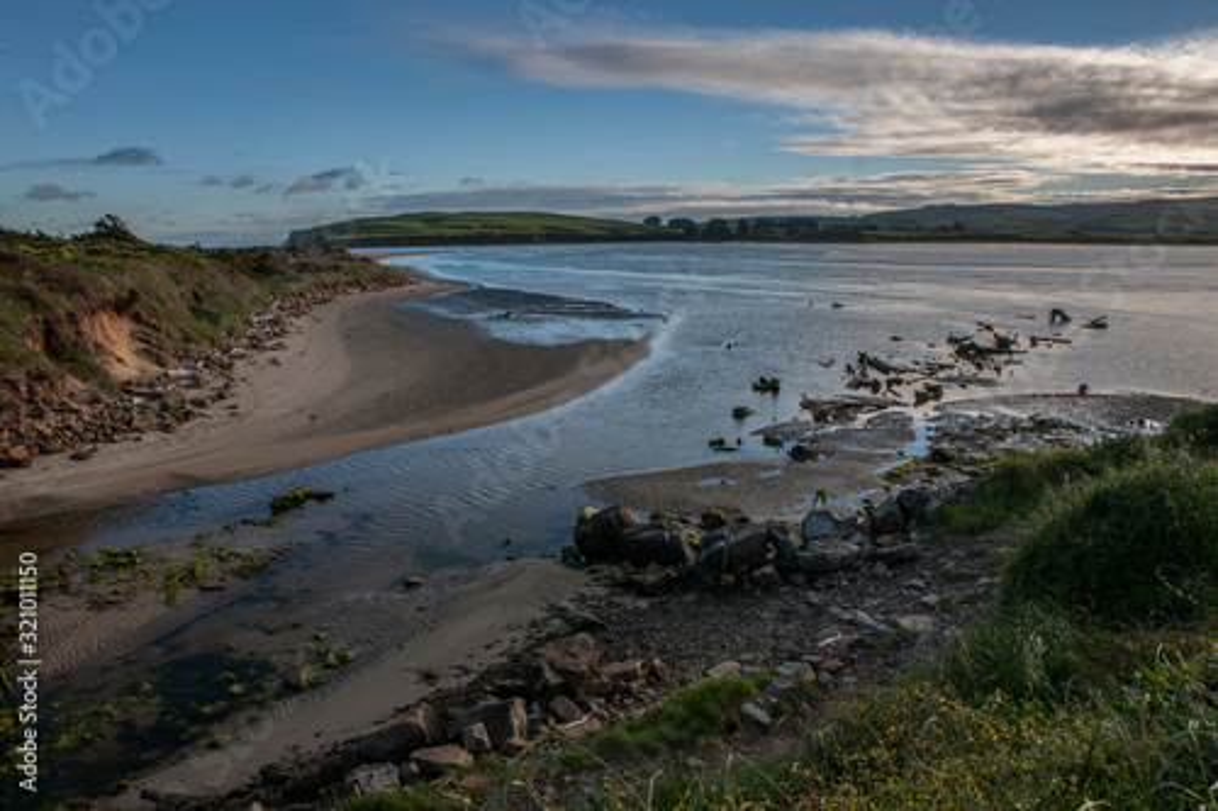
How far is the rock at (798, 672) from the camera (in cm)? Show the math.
Edge pixels: (775, 669), (816, 673)
Real span ≈ 38.7 cm
Span in pixels = √((816 - 775)² + (673 - 669)²) = 41 px
Focal length ≈ 710 px
Depth = focal length × real span / span in pixels = 710 × 38.7 / 41 = 670.2 cm
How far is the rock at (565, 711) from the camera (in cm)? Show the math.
Edge pixels: (554, 697), (576, 721)
Real span ≈ 30.6 cm
Span in pixels = √((576 - 554)² + (721 - 697)²) = 33 px
Depth = focal length × real span / span in pixels = 710 × 30.6 / 33 = 658.4 cm
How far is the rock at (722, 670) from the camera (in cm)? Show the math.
Edge pixels: (706, 672), (742, 667)
Real span ≈ 35.7 cm
Span in pixels = √((742 - 706)² + (672 - 667)²) = 36 px
Depth = focal length × real span / span in pixels = 710 × 35.7 / 36 = 704.1 cm
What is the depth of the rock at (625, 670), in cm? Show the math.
Edge pixels: (602, 673), (642, 667)
Real span ≈ 40.0 cm
Span in pixels = √((642 - 602)² + (673 - 667)²) = 40 px
Depth = focal length × real span / span in pixels = 710 × 40.0 / 40 = 710.0 cm
